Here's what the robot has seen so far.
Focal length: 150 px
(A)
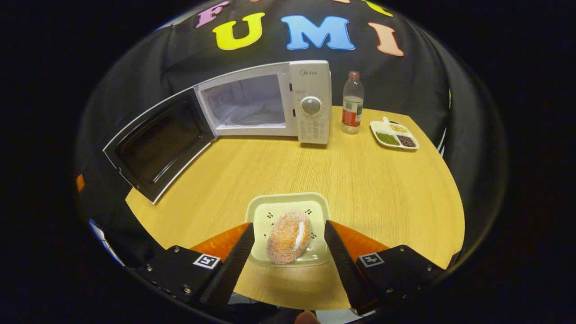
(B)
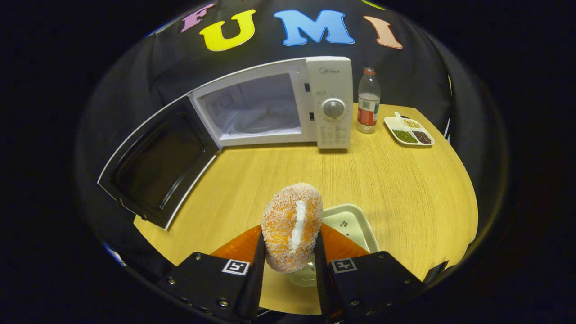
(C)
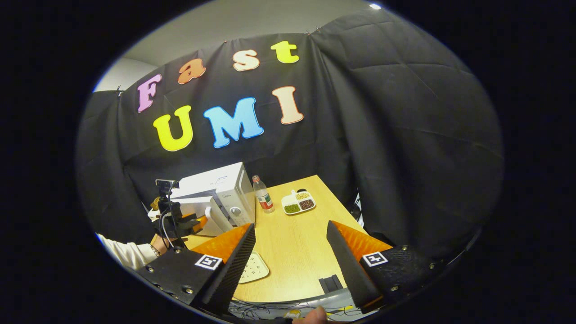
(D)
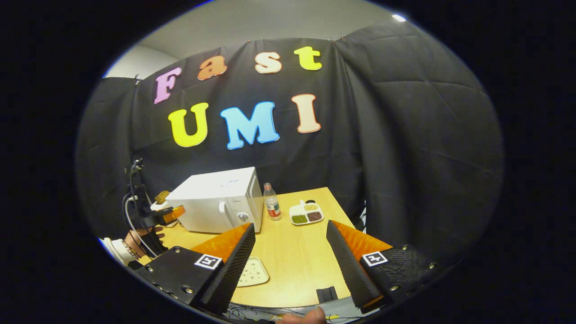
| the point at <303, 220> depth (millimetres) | 612 |
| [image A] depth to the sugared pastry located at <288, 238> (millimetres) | 189 |
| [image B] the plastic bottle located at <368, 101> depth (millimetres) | 301 |
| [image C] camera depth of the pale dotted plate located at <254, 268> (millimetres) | 367 |
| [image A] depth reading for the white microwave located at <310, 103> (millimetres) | 287 |
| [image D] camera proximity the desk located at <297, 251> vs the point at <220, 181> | desk located at <297, 251> |
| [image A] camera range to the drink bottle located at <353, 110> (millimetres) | 358 |
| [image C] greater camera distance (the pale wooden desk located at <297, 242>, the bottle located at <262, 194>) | bottle |
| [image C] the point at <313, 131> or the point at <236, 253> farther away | point at <313, 131> |
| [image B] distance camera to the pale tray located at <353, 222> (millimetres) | 220 |
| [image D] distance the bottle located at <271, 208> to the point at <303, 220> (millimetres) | 157 |
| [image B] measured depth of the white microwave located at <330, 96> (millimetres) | 233 |
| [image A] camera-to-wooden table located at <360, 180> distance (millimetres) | 290 |
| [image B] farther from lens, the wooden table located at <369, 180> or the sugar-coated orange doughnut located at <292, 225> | wooden table |
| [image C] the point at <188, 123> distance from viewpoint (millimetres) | 709 |
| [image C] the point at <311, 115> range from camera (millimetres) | 904 |
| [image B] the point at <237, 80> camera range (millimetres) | 250 |
